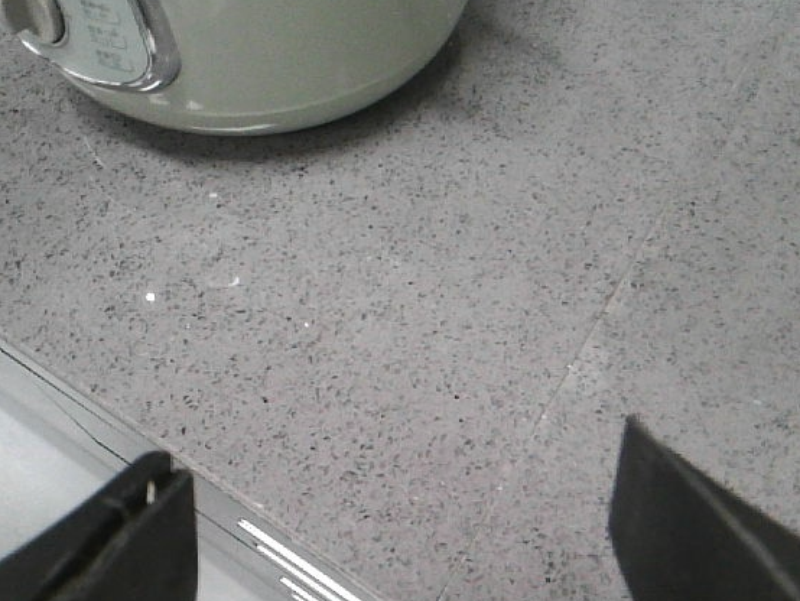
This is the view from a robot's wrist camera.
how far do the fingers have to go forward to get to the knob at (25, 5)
22cm
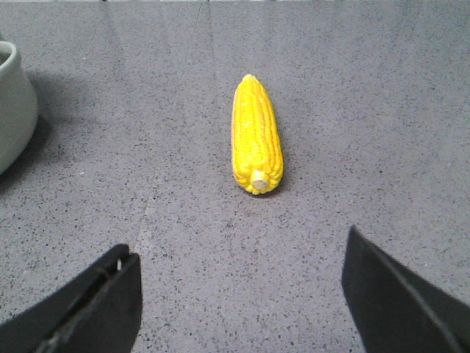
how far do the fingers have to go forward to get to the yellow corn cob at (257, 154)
22cm
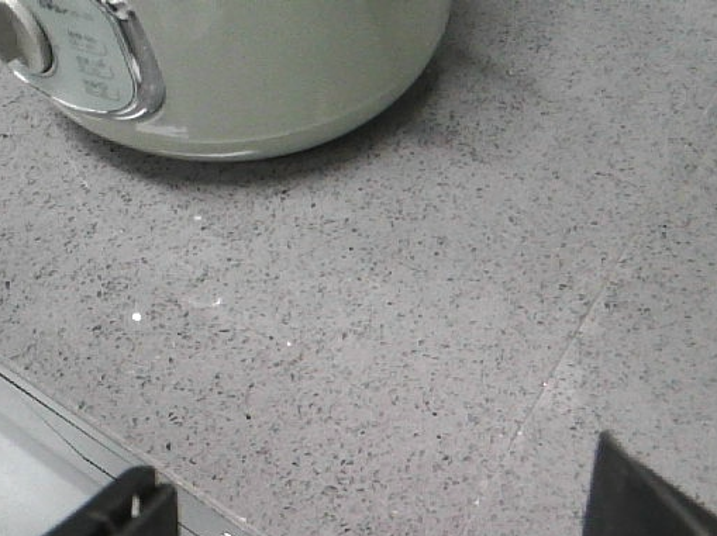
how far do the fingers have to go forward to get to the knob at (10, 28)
22cm
